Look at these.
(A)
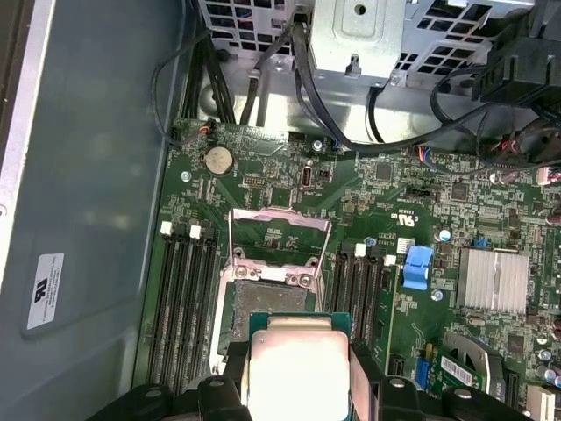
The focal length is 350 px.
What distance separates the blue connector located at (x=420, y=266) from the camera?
~251 millimeters
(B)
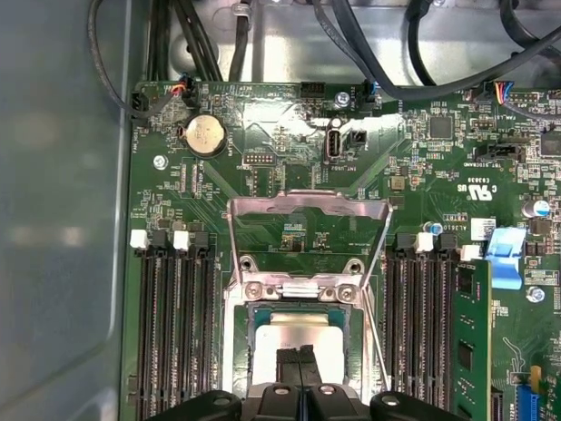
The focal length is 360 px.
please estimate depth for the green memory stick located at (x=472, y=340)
~161 millimeters
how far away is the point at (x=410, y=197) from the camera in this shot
~187 millimeters
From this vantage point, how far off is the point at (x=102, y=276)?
~166 millimeters
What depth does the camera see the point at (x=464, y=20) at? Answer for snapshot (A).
~207 millimeters
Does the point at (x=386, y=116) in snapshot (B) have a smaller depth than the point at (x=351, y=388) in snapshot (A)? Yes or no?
No
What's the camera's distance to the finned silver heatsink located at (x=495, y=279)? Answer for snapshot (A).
~244 millimeters
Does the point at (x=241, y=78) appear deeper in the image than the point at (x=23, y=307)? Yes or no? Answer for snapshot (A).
Yes
